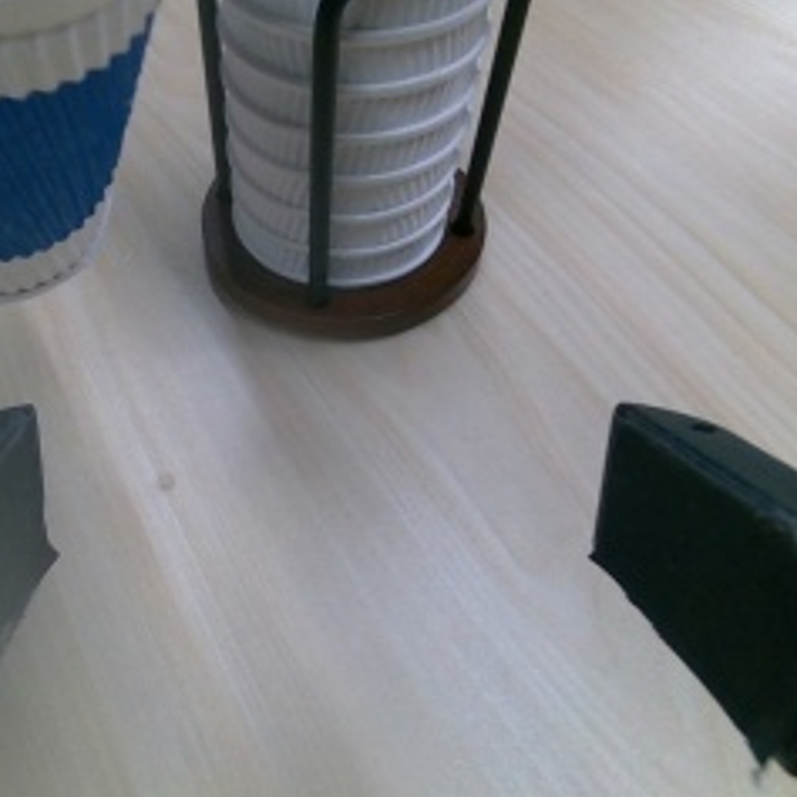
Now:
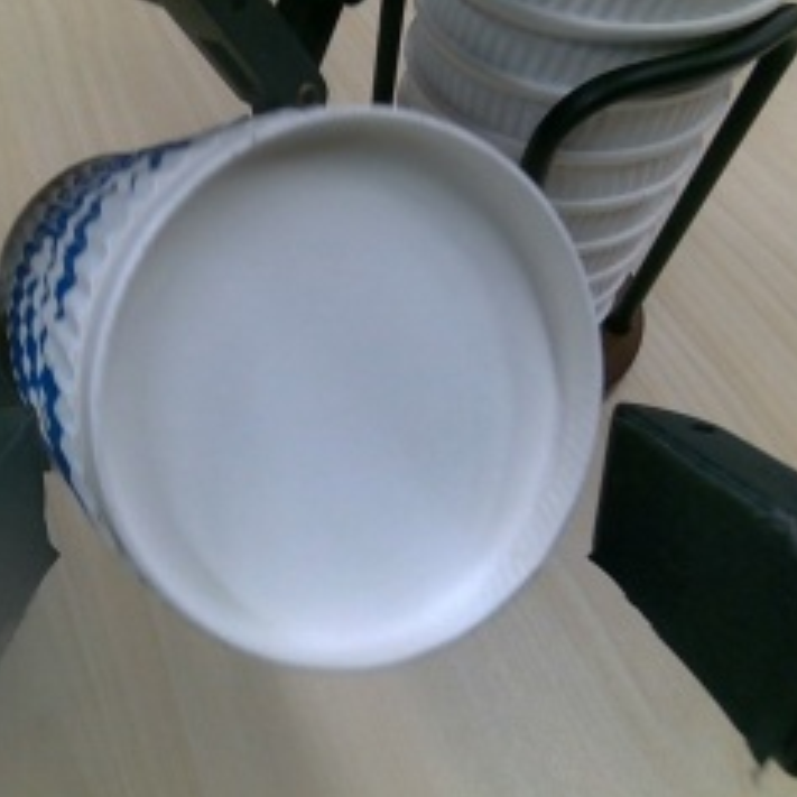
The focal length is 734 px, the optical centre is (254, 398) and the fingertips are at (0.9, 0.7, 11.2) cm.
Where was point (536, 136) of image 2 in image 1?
[318, 19]
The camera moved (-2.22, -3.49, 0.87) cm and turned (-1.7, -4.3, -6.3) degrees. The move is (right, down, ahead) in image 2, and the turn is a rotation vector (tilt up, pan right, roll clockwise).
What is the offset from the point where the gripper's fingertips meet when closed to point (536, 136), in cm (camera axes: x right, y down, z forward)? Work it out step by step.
In image 1: (318, 19)
Lens distortion: small
With the camera's turn undone = (318, 19) rotated by (1.7, 4.3, 6.3) degrees = (419, -1)
Parallax in y = -1 − 136 = -137 px
Pixels from centre = -1 − 398 = -399 px
Depth = (focal length × move down − pixels from centre × move ahead) ÷ parallax = (734 × (-3.49) − (-399) × 0.87) ÷ (-137) = (-2561.66 − (-347.13)) ÷ (-137) = -2214.53 ÷ (-137) = 16.2 cm
Right of the camera = (x − centre x) × depth ÷ focal length = (536 − 254) × 16.2 ÷ 734 = 6.2 cm
Down from the camera = (y − centre y) × depth ÷ focal length = (136 − 398) × 16.2 ÷ 734 = -5.8 cm
Offset = (right, down, depth) − fingertips = (6.2, -5.8, 16.2) − (0.9, 0.7, 11.2) = (5.3, -6.5, 5.0) cm
Is that point where the fingertips would close? no
